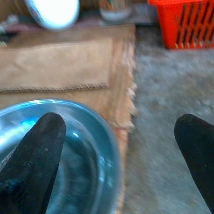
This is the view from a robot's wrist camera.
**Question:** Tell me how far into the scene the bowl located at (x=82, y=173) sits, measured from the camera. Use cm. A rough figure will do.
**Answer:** 16

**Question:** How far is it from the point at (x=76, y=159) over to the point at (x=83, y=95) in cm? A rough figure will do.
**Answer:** 9

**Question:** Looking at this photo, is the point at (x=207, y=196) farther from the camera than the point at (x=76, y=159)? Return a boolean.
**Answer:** False

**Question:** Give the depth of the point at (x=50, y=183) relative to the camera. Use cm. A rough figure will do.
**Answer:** 7

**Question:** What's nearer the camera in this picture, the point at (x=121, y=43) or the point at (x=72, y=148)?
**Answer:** point at (x=72, y=148)

